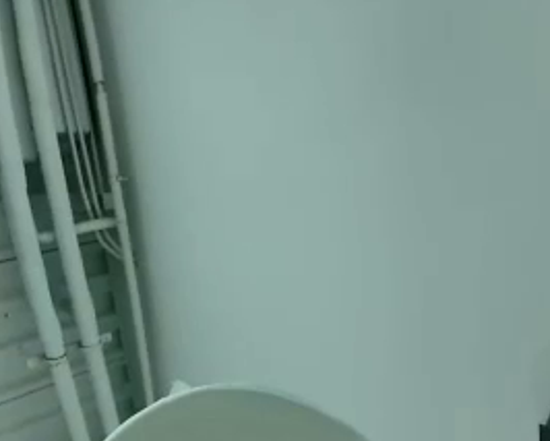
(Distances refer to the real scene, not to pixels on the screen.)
The segment joining the point at (56, 168) and the point at (19, 90) has a length of 39 cm.
Of the two, the point at (56, 168) and the point at (313, 185), the one nearest the camera is the point at (313, 185).
Seen from the camera, the point at (176, 104) lies at a depth of 106 cm.
The point at (220, 152) has a depth from the camera of 99 cm.
The depth at the point at (87, 243) is 126 cm.
